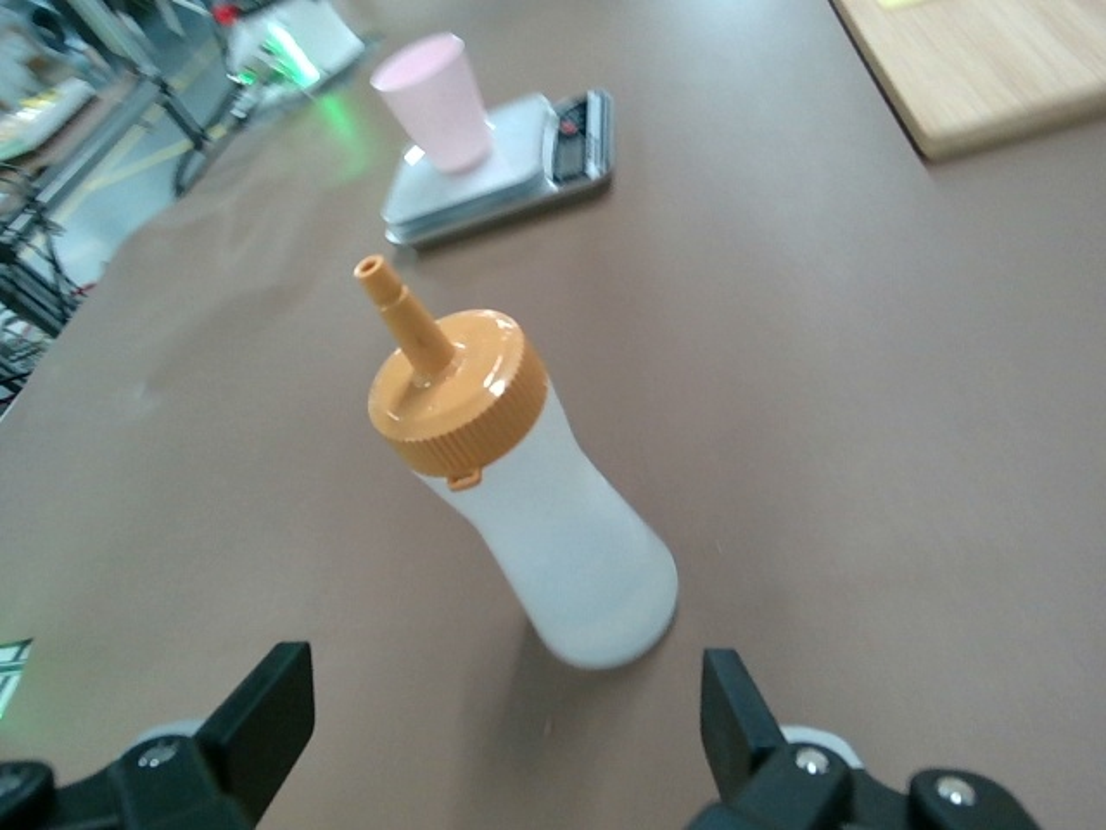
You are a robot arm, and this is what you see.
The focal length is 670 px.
Operator: If a depth map placed the pink cup at the distance where the orange cap at (458,393) really is, would the mapped distance for the pink cup be too low or too high?
Robot: Too low
Operator: If a portrait-mode effect kept the foreground crisp and blurred the background, which of the orange cap at (458,393) or the pink cup would end up blurrier?
Robot: The pink cup
